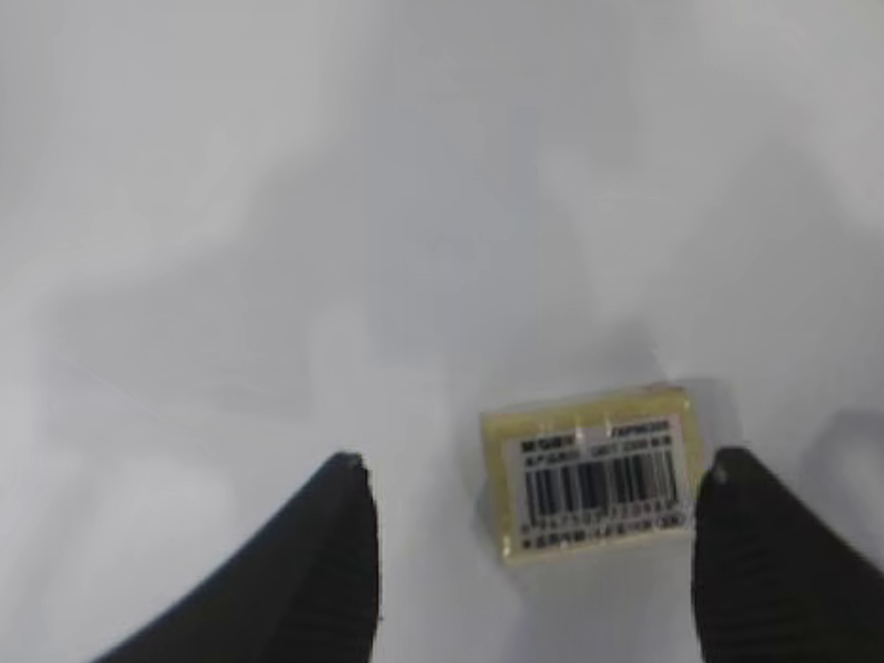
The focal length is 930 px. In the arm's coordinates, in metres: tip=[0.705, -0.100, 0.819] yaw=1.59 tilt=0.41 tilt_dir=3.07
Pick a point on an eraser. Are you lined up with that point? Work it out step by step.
Eraser: at (595, 470)
Going straight down, the gripper lands at: (524, 449)
Offset right in the image: about 0.011 m
Offset up in the image: about -0.003 m
Image right, in the arm's axes = (cos(yaw), sin(yaw)) = (cos(1.59), sin(1.59)) = (-0.019, 1.000)
Image up, in the arm's axes = (-sin(yaw), cos(yaw)) = (-1.000, -0.019)
Move = offset right * image right + offset up * image up = 0.011 * (-0.019, 1.000) + (-0.003) * (-1.000, -0.019) = (0.003, 0.011) m
Target = tip + move = (0.705, -0.100) + (0.003, 0.011) = (0.708, -0.089) m
Distance to move = sqrt(0.003^2 + 0.011^2) = 0.011 m
Lined up (within 0.02 m)? 0.011 < 0.02, so yes
